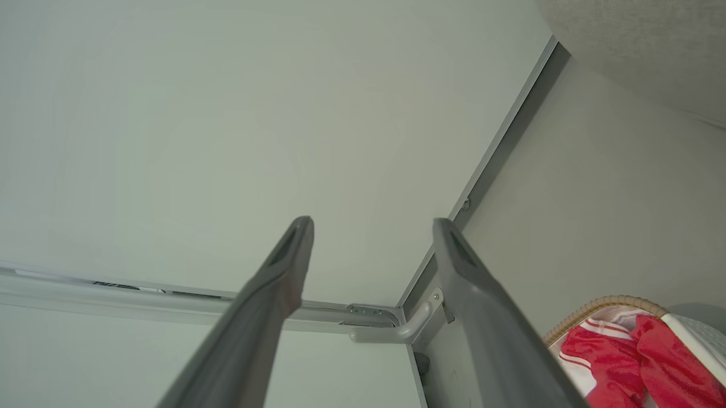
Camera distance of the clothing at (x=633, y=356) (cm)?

~29.2 centimetres

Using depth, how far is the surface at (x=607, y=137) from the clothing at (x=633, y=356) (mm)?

~357 millimetres

